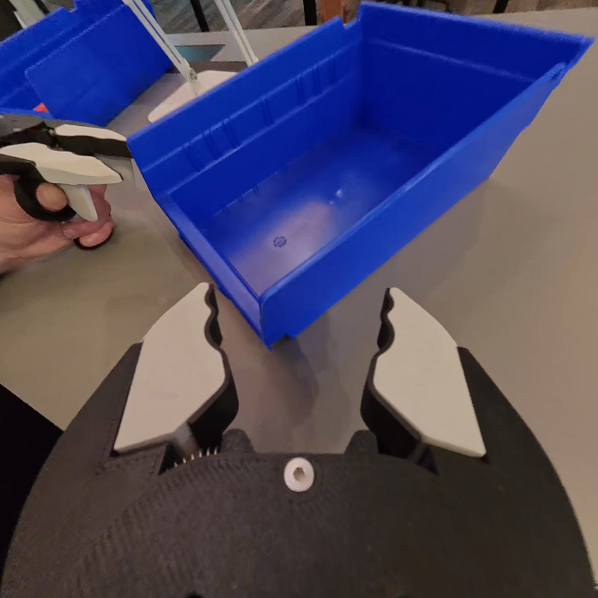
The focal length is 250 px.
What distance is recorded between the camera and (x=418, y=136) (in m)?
0.29

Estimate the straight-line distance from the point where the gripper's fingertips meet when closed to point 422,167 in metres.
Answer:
0.23

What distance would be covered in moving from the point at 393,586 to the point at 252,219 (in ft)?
0.95

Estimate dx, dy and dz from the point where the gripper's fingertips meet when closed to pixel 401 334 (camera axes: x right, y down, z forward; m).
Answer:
(0.037, 0.021, -0.053)

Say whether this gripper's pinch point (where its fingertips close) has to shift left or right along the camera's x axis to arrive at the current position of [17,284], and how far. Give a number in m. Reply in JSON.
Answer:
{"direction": "left", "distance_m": 0.344}

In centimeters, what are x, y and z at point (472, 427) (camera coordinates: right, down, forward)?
(4.3, 3.2, 6.3)

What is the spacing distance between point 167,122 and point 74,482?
0.865ft

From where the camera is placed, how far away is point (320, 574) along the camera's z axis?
0.04 m

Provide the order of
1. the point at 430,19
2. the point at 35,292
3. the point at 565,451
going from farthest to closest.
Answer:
the point at 35,292 > the point at 430,19 > the point at 565,451

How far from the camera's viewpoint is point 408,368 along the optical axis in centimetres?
7.8

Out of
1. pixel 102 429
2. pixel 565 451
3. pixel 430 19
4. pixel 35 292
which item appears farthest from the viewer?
pixel 35 292

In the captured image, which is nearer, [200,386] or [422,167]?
[200,386]

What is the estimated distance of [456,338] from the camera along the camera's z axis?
7.65 inches

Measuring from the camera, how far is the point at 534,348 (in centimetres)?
18.2

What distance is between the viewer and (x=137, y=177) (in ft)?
1.20

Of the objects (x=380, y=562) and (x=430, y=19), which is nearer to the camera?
(x=380, y=562)

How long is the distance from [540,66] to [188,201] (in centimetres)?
31.7

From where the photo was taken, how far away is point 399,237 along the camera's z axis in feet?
0.67

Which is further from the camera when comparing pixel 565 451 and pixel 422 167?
pixel 422 167

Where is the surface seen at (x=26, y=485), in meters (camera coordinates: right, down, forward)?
(-0.243, 0.166, 0.223)

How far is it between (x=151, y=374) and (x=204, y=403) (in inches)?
0.84

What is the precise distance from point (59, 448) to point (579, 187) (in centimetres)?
39.0

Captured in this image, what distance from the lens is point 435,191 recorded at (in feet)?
0.59

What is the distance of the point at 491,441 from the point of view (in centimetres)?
6.0

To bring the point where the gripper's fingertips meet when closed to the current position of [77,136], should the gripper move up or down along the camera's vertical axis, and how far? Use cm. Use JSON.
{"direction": "up", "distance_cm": 14.2}

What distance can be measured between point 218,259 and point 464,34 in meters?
0.28

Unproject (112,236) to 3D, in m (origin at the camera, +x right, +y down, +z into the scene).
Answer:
(-0.236, -0.079, 0.318)
